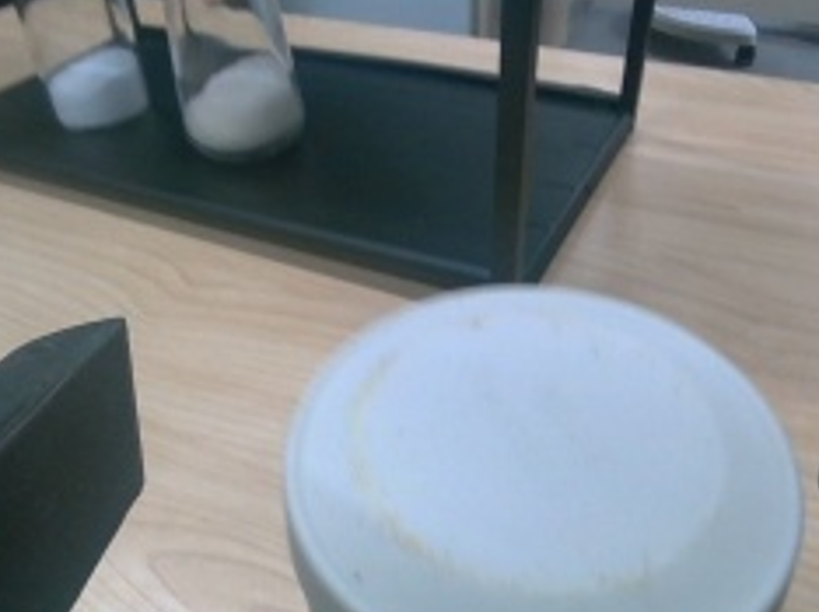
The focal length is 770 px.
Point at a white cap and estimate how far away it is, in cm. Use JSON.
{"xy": [540, 470], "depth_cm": 9.5}
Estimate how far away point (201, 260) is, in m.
0.416
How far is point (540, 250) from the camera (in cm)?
37.6
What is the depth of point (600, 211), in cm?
43.0
